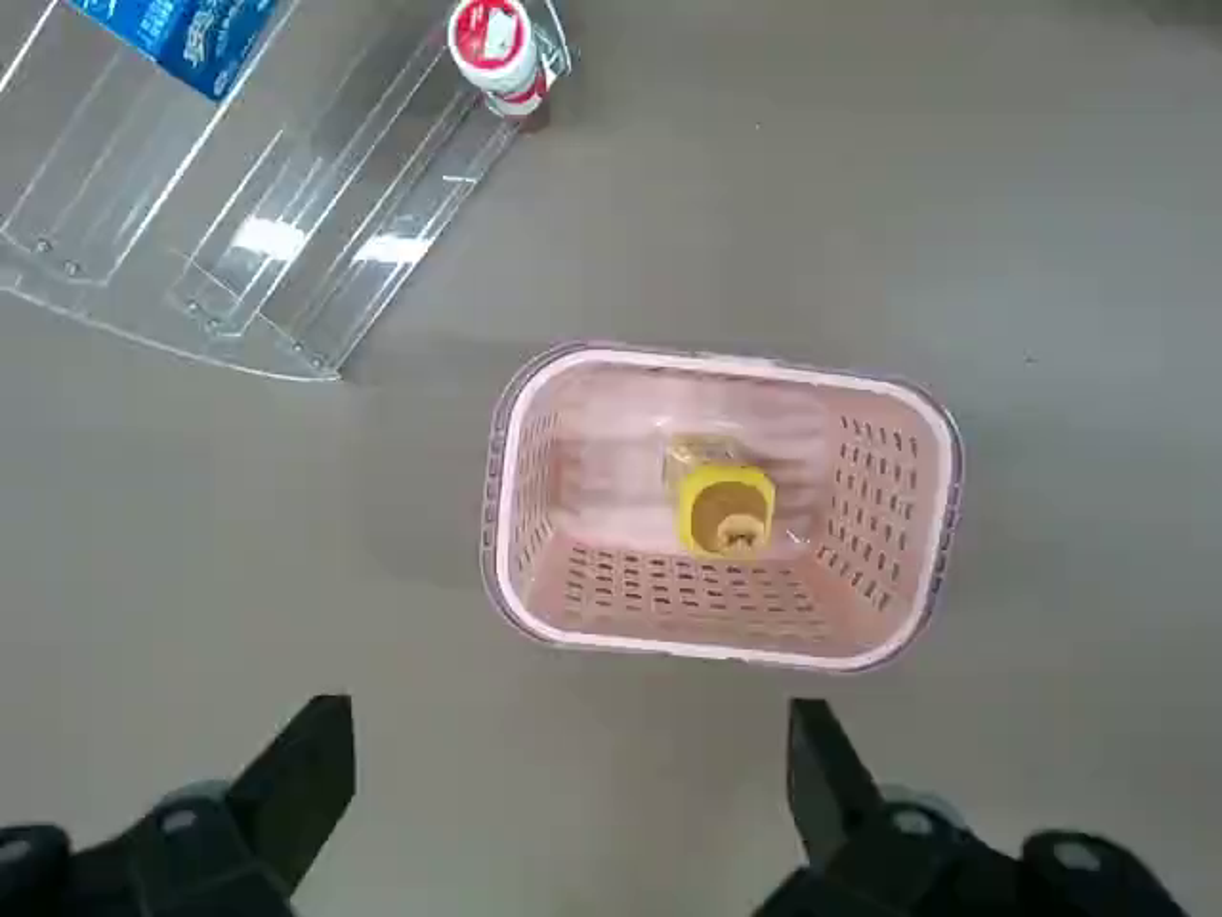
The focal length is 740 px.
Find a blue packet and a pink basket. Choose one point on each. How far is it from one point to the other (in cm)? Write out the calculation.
Blue packet: pixel (201, 39), depth ≈ 36.0 cm
Pink basket: pixel (587, 568), depth ≈ 59.8 cm
Offset in the image plane ≈ 34.3 cm
Depth offset = 59.8 - 36.0 = 23.8 cm
Distance = sqrt(offset in the image plane^2 + depth offset^2) = sqrt(34.3^2 + 23.8^2) = 41.7 cm
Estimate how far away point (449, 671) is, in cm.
67.5
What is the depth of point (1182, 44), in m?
0.589
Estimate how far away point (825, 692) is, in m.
0.685
